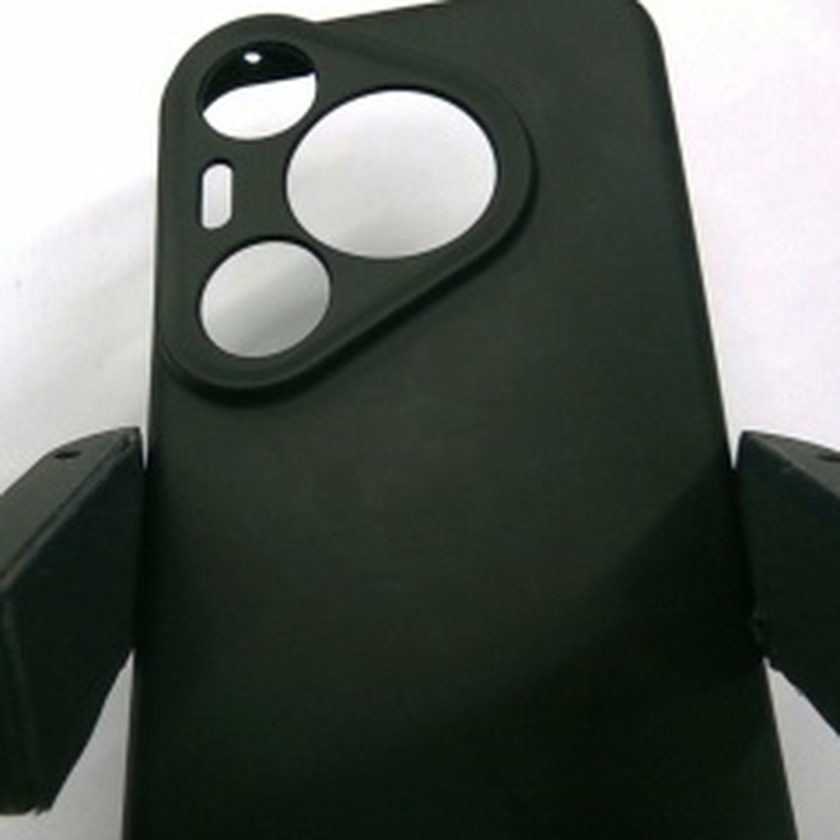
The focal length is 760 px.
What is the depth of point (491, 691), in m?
0.084
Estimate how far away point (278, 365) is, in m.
0.090
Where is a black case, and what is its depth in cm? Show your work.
Position in the image: (449, 659)
Edge pixels: (152, 420), (722, 420)
Size in pixels = 722 - 152 = 570 px
True size: about 6.8 cm
Depth = focal length * true size / size in pixels = 760 * 6.8 / 570 = 9.1 cm
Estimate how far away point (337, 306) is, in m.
0.092
